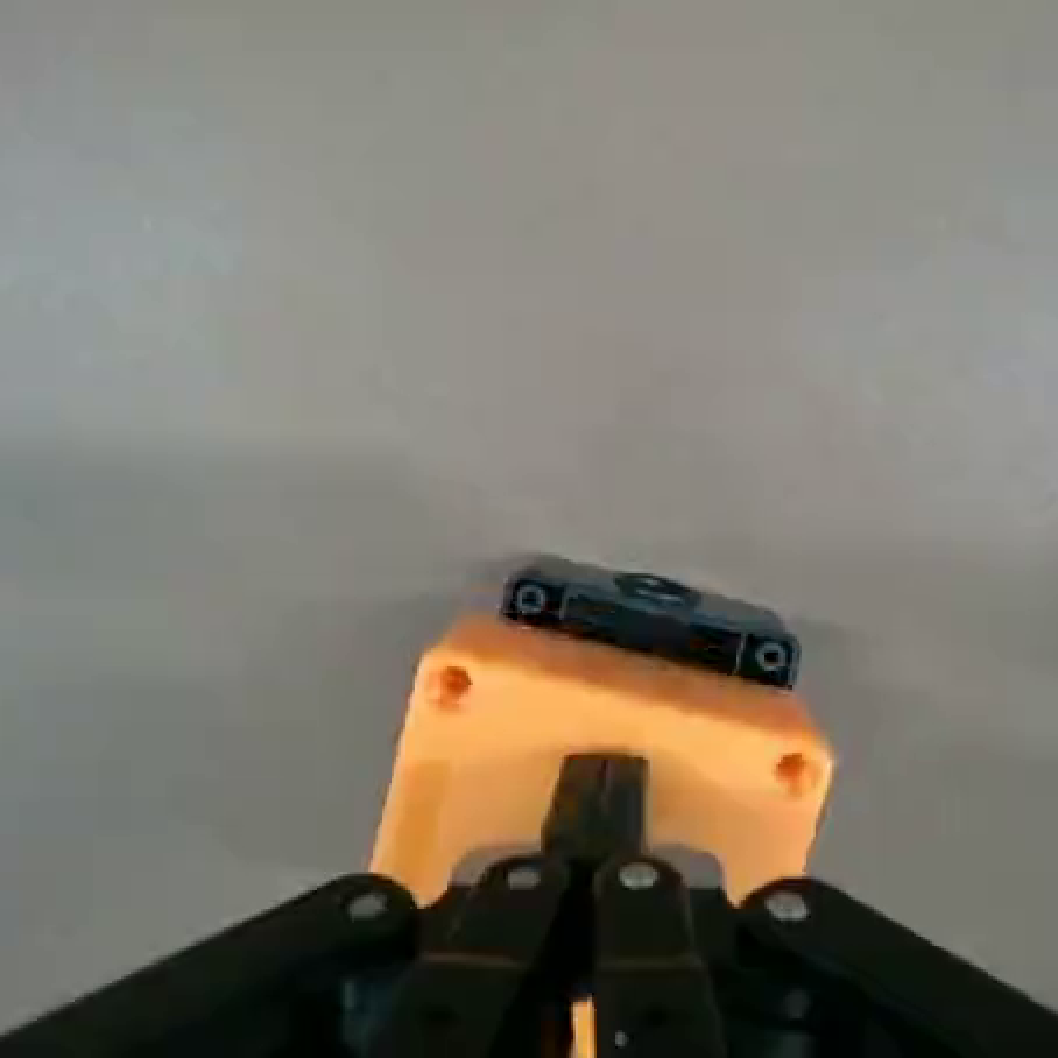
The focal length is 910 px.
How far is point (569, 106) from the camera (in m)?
0.228
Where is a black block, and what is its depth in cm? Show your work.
Pixel: (653, 621)
Edge pixels: (509, 580), (801, 653)
Size in the image = sqrt((801 - 509)**2 + (653 - 580)**2) = 301 px
True size ~ 6.9 cm
Distance = focal length * true size / size in the image = 910 * 6.9 / 301 = 20.9 cm
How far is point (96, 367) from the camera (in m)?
0.231
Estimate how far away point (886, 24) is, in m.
0.228
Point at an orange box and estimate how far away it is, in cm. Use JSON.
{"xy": [583, 700], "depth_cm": 16.4}
